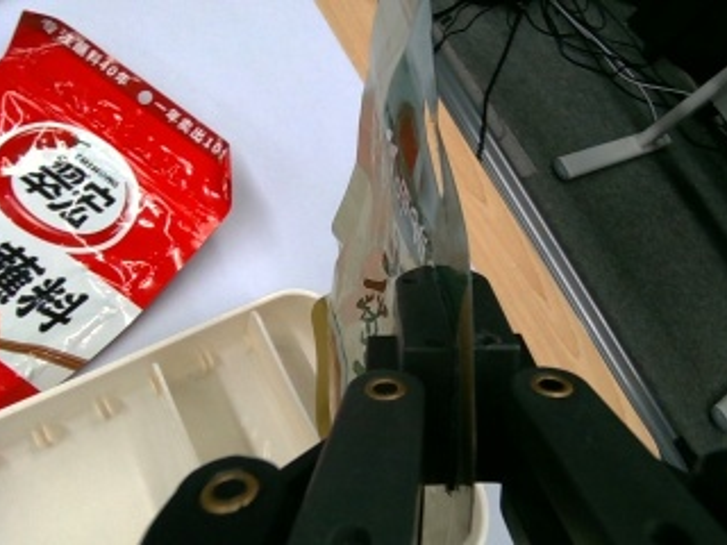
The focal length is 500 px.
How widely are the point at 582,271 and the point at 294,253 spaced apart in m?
1.14

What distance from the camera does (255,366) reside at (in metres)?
0.28

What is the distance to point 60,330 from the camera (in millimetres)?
254

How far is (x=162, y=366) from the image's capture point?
0.24 m

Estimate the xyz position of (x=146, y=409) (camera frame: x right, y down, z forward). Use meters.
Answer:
(-0.109, 0.069, 0.256)

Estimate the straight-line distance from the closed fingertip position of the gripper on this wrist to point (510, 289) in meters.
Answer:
0.28

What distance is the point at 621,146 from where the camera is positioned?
1443mm

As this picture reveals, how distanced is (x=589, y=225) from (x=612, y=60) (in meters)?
0.71

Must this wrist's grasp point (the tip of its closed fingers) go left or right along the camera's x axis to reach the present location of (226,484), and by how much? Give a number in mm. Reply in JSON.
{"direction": "left", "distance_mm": 32}

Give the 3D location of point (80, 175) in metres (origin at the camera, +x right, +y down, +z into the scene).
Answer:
(-0.156, -0.054, 0.283)

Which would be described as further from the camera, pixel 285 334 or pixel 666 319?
pixel 666 319

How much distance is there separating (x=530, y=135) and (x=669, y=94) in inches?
25.95

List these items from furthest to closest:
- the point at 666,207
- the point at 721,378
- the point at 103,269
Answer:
1. the point at 666,207
2. the point at 721,378
3. the point at 103,269

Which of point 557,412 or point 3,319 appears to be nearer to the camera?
point 557,412

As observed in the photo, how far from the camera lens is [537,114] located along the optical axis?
1430mm

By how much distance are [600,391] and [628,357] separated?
978mm

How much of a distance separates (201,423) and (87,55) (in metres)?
0.22

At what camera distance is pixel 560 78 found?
59.84 inches

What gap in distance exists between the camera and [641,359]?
122.4cm

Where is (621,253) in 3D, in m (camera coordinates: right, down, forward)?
(0.720, -0.054, 1.332)

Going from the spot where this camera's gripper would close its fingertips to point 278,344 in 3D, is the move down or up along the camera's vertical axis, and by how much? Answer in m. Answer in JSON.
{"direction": "down", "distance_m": 0.034}

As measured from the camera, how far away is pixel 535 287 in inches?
15.17

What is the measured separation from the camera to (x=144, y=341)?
272mm

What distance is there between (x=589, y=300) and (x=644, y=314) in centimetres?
18.0

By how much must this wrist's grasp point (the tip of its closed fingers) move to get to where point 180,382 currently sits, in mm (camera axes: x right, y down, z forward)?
(-111, 51, 153)

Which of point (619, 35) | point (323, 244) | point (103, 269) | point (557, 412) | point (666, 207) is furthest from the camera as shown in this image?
point (619, 35)
